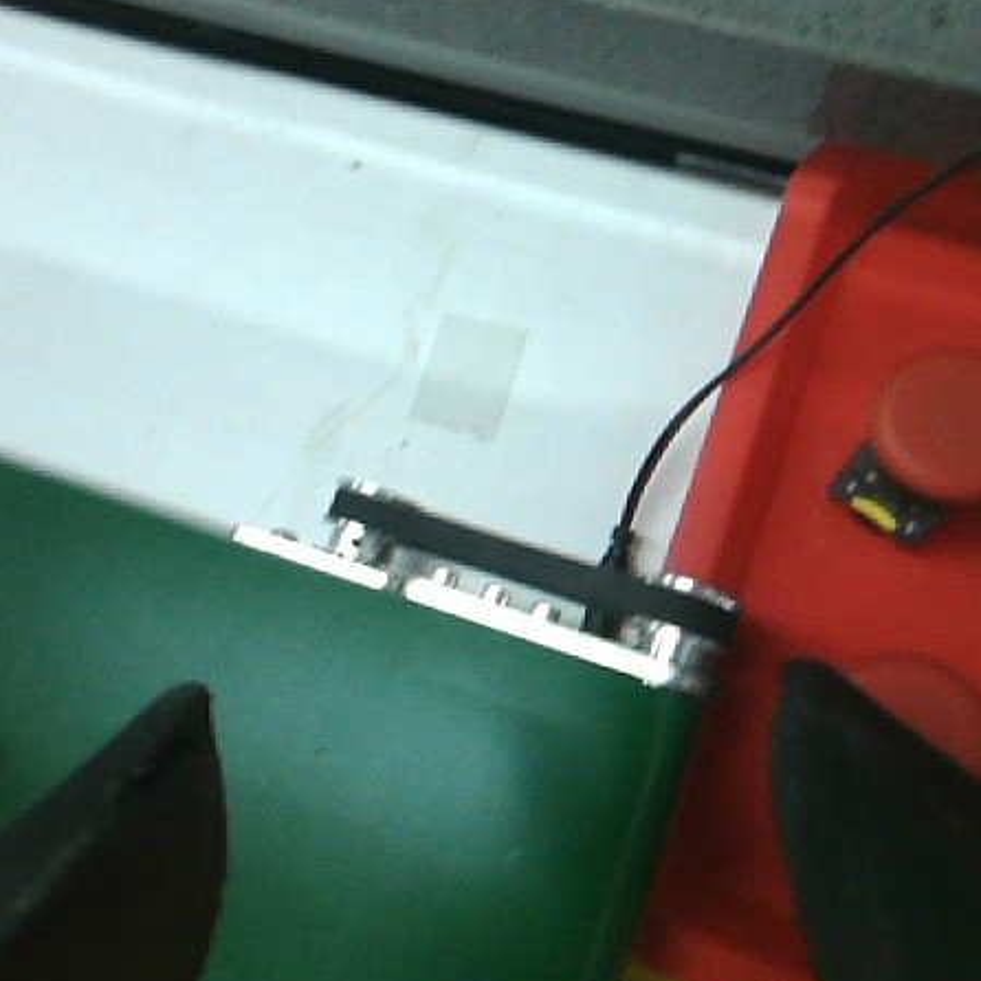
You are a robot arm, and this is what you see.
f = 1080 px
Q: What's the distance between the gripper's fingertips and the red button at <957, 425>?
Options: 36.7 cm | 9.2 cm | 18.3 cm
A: 18.3 cm
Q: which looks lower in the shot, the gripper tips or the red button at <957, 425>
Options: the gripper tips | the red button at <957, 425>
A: the gripper tips
